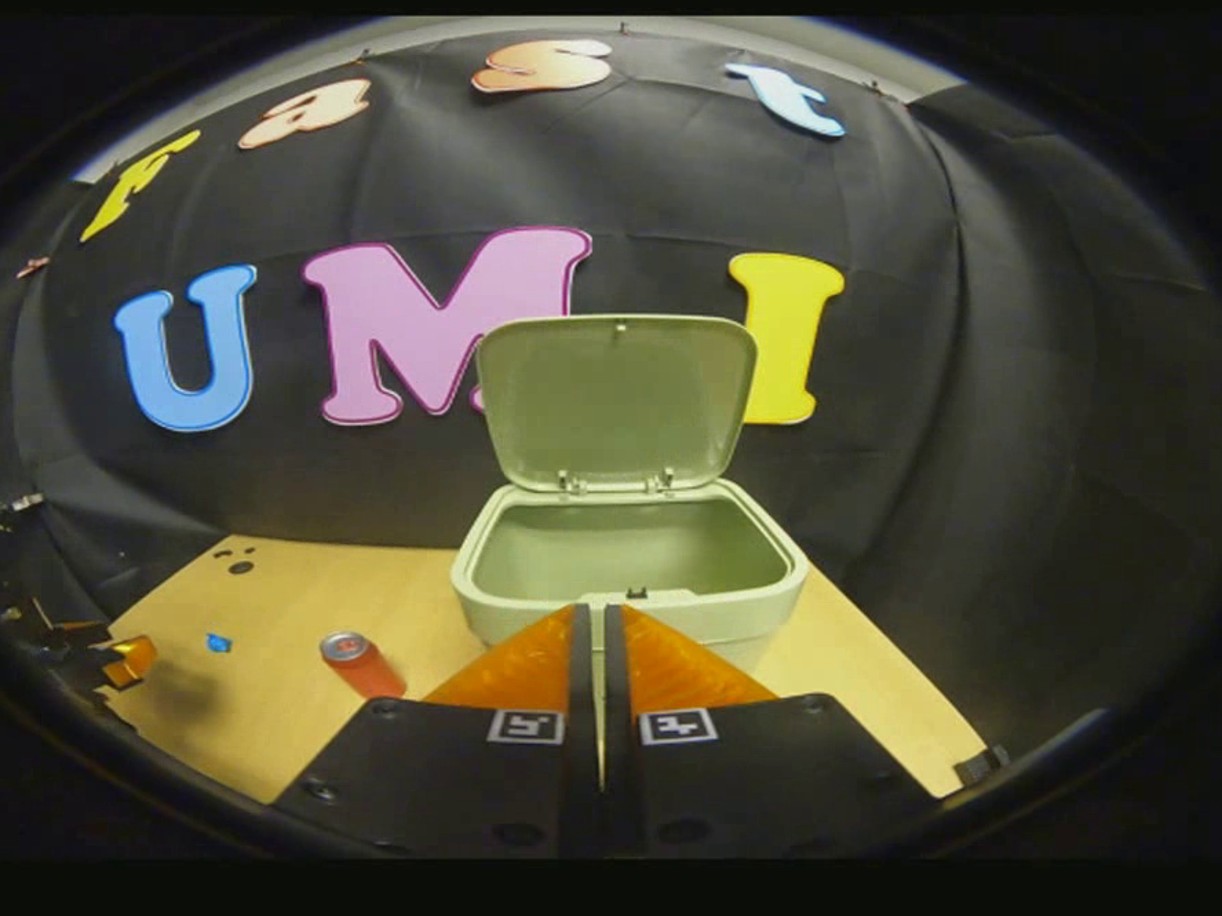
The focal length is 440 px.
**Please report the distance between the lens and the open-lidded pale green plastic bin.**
39.8 cm

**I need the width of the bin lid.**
22.2 cm

